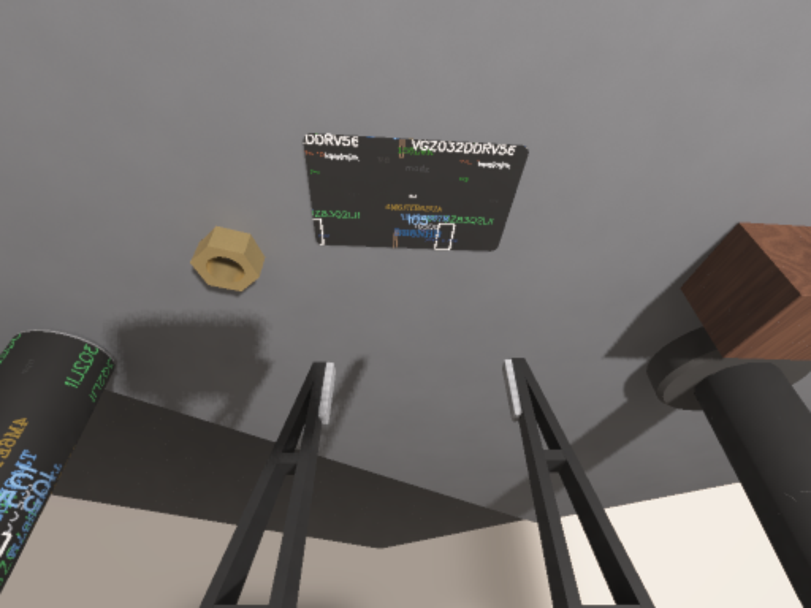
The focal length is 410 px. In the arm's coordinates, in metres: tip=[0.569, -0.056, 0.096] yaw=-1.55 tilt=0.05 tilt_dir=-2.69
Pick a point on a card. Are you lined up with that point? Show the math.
Card: at (411, 190)
Going straight down, the gripper lands at: (410, 191)
Gap right in the image ~ 0.000 m
Gap up in the image ~ 0.000 m
Image right, in the arm's axes = (cos(yaw), sin(yaw)) = (cos(-1.55), sin(-1.55)) = (0.021, -1.000)
Image up, in the arm's axes = (-sin(yaw), cos(yaw)) = (1.000, 0.021)
Move = gap right * image right + gap up * image up = 0.000 * (0.021, -1.000) + 0.000 * (1.000, 0.021) = (0.000, 0.000) m
New position = tip + move = (0.569, -0.056) + (0.000, 0.000) = (0.569, -0.056) m
Distance to move = sqrt(0.000**2 + 0.000**2) = 0.000 m
Lined up (within 0.02 m)? 0.000 < 0.02, so yes
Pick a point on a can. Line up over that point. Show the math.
Can: at (41, 423)
Going straight down, the gripper lands at: (410, 191)
Gap right in the image ~ -0.192 m
Gap up in the image ~ -0.091 m
Image right, in the arm's axes = (cos(yaw), sin(yaw)) = (cos(-1.55), sin(-1.55)) = (0.021, -1.000)
Image up, in the arm's axes = (-sin(yaw), cos(yaw)) = (1.000, 0.021)
Move = gap right * image right + gap up * image up = -0.192 * (0.021, -1.000) + (-0.091) * (1.000, 0.021) = (-0.095, 0.190) m
New position = tip + move = (0.569, -0.056) + (-0.095, 0.190) = (0.474, 0.134) m
Distance to move = sqrt((-0.095)**2 + 0.190**2) = 0.212 m
Lined up to begin with (within 0.02 m)? 0.212 >= 0.02, so no
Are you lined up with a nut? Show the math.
Nut: at (225, 268)
Going straight down, the gripper lands at: (410, 191)
Gap right in the image ~ -0.090 m
Gap up in the image ~ -0.035 m
Image right, in the arm's axes = (cos(yaw), sin(yaw)) = (cos(-1.55), sin(-1.55)) = (0.021, -1.000)
Image up, in the arm's axes = (-sin(yaw), cos(yaw)) = (1.000, 0.021)
Move = gap right * image right + gap up * image up = -0.090 * (0.021, -1.000) + (-0.035) * (1.000, 0.021) = (-0.037, 0.089) m
New position = tip + move = (0.569, -0.056) + (-0.037, 0.089) = (0.532, 0.033) m
Distance to move = sqrt((-0.037)**2 + 0.089**2) = 0.096 m
Lined up (within 0.02 m)? 0.096 >= 0.02, so no
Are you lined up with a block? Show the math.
Block: at (756, 292)
Going straight down, the gripper lands at: (410, 191)
Gap right in the image ~ 0.148 m
Gap up in the image ~ -0.038 m
Image right, in the arm's axes = (cos(yaw), sin(yaw)) = (cos(-1.55), sin(-1.55)) = (0.021, -1.000)
Image up, in the arm's axes = (-sin(yaw), cos(yaw)) = (1.000, 0.021)
Move = gap right * image right + gap up * image up = 0.148 * (0.021, -1.000) + (-0.038) * (1.000, 0.021) = (-0.035, -0.149) m
New position = tip + move = (0.569, -0.056) + (-0.035, -0.149) = (0.534, -0.205) m
Distance to move = sqrt((-0.035)**2 + (-0.149)**2) = 0.153 m
Lined up (within 0.02 m)? 0.153 >= 0.02, so no
